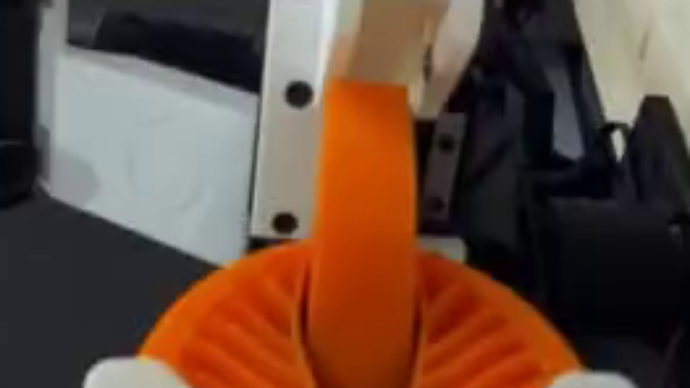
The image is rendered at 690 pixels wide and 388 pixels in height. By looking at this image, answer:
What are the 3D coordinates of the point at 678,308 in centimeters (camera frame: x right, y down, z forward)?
(14.5, 5.0, 41.8)

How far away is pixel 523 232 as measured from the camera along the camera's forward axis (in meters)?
0.422

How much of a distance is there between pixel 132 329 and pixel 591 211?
6.781 feet

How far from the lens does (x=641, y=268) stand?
416 mm

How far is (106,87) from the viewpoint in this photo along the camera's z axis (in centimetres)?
32.1

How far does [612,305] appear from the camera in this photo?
41.9 cm

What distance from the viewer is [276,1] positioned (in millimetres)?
265

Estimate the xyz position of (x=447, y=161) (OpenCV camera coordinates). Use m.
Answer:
(0.032, -0.010, 0.300)

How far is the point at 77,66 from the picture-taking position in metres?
0.325

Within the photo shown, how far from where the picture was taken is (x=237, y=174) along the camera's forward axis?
0.303 metres

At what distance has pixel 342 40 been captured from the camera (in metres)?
0.218

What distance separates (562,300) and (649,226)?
0.052 m

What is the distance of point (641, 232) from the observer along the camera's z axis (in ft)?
1.390

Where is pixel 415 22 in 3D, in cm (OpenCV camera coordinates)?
(1.6, -3.9, 21.8)

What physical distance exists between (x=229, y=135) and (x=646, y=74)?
0.310m
